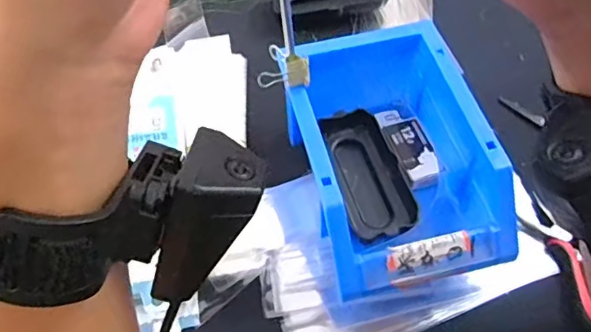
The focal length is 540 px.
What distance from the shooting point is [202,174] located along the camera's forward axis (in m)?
0.18

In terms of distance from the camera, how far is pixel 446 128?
0.41 metres

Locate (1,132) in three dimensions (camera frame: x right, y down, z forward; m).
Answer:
(-0.072, -0.008, 0.133)

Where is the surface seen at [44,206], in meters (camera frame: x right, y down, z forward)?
(-0.073, 0.012, 0.158)

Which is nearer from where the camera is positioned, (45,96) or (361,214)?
(45,96)

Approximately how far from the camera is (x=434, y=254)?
35.8 cm

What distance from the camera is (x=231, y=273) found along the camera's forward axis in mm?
394

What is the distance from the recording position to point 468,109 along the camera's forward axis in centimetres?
37.8

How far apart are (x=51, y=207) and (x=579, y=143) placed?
17.1cm

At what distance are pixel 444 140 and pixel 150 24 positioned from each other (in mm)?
300

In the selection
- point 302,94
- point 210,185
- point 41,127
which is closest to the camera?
point 41,127

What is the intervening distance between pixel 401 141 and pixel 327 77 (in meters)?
0.09

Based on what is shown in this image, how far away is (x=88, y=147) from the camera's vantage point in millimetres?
158

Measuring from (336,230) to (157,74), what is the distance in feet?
0.70

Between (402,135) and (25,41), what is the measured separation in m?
0.35

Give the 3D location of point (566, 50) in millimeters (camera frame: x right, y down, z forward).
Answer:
(106, -45, 212)

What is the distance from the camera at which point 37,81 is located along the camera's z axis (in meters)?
0.13

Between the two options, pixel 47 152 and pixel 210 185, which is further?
pixel 210 185

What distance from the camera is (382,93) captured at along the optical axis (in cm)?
45.1

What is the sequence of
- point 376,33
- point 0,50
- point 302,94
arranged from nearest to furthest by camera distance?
point 0,50
point 302,94
point 376,33

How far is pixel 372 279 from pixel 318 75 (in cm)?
19.2

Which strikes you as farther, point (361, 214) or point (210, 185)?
point (361, 214)

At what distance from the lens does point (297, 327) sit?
1.269ft
